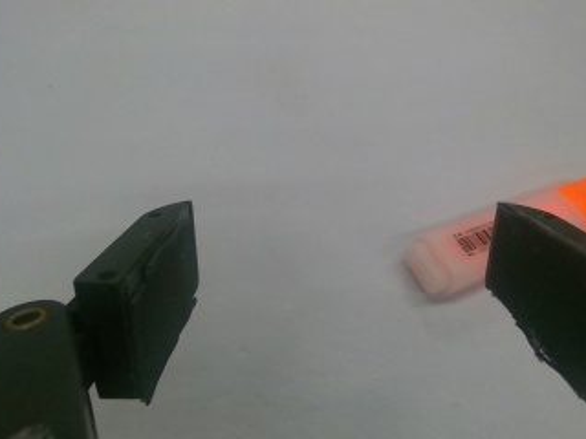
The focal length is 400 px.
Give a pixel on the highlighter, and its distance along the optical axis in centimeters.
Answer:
(464, 249), 15.2 centimeters

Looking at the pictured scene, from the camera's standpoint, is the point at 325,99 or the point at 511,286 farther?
the point at 325,99

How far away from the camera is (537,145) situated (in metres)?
0.223

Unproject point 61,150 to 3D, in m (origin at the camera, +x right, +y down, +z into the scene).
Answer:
(-0.103, -0.030, 0.178)

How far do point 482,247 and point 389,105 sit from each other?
0.359ft

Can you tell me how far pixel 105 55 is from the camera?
22.4 cm

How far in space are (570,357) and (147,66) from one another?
0.753 feet

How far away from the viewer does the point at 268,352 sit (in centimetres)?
13.5

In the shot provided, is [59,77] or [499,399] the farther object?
[59,77]

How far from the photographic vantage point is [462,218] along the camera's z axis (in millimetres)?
182

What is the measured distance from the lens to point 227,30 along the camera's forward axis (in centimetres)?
25.7

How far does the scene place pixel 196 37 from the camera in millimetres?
247

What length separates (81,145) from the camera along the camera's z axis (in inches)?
7.13

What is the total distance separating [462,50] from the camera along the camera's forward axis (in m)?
0.281

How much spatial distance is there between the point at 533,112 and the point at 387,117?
101 mm

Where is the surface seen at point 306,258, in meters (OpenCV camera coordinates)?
(0.006, 0.016, 0.159)

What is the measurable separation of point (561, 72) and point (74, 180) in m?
0.319

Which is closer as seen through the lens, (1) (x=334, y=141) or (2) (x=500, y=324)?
(2) (x=500, y=324)
